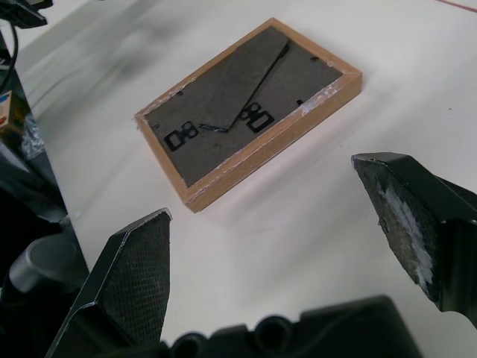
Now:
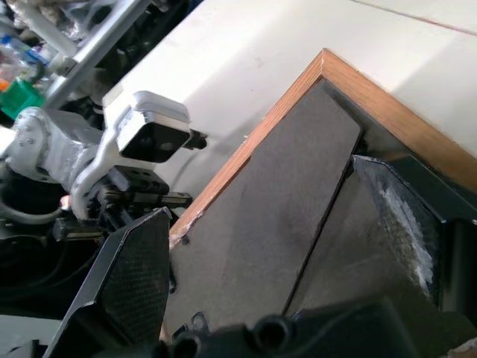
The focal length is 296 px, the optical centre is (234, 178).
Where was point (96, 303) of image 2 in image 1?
on the gripper
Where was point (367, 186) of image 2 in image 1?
on the gripper
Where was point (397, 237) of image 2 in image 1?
on the gripper
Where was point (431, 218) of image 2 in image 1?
on the gripper
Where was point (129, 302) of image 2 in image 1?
on the gripper
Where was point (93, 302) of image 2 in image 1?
on the gripper
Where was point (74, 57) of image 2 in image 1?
out of view
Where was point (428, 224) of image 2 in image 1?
on the gripper
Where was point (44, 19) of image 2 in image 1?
out of view
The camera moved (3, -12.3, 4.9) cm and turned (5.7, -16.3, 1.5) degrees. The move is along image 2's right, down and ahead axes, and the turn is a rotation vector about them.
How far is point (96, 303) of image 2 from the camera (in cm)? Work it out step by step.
Match in image 1: it moves with the camera, so can't triangulate
Estimated depth ≈ 6.3 cm
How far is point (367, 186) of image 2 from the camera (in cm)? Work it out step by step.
Match in image 1: it moves with the camera, so can't triangulate
Estimated depth ≈ 9.5 cm
